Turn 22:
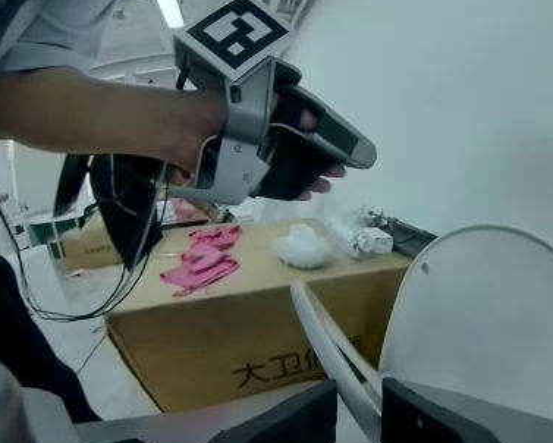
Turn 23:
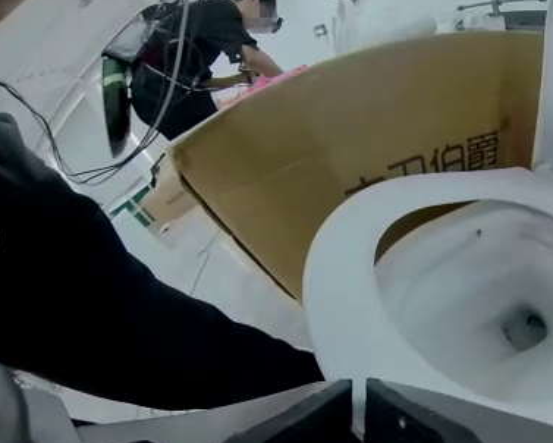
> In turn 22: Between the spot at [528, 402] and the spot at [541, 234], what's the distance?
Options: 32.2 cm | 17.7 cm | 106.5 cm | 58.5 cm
32.2 cm
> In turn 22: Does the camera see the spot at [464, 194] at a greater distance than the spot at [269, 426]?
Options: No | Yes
Yes
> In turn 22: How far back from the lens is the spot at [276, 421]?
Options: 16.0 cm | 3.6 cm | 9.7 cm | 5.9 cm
5.9 cm
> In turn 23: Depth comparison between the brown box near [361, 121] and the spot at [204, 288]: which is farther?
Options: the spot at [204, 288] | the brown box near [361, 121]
the spot at [204, 288]
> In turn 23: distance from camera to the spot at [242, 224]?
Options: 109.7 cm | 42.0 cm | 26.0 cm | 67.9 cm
42.0 cm
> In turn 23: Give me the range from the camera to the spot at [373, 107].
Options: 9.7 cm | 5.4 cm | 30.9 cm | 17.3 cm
30.9 cm
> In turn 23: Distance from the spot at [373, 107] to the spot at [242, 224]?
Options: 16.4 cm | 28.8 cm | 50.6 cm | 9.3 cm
28.8 cm
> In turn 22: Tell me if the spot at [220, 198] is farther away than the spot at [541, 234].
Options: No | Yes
No
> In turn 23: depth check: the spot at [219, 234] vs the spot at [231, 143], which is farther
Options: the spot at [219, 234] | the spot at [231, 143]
the spot at [219, 234]
